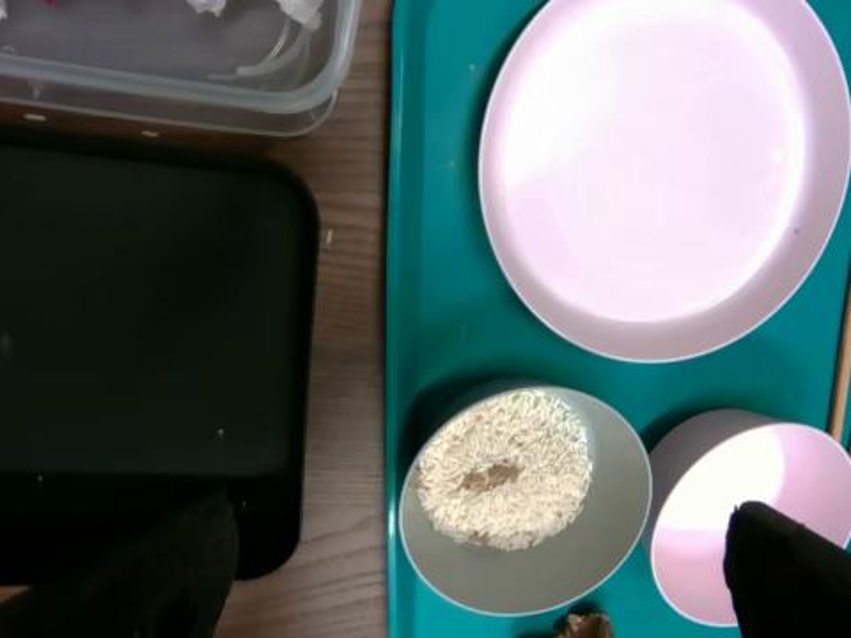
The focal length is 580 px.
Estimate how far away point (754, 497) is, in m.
0.345
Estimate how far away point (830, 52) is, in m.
0.264
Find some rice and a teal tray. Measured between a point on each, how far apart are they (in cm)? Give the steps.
Rice: pixel (504, 461), depth ≈ 29.0 cm
Teal tray: pixel (468, 337), depth ≈ 28.8 cm
Gap in the image plane ≈ 6.5 cm
Depth gap = 29.0 - 28.8 = 0.2 cm
Distance = sqrt(gap in the image plane^2 + depth gap^2) = sqrt(6.5^2 + 0.2^2) = 6.5 cm
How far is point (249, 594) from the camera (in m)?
0.305
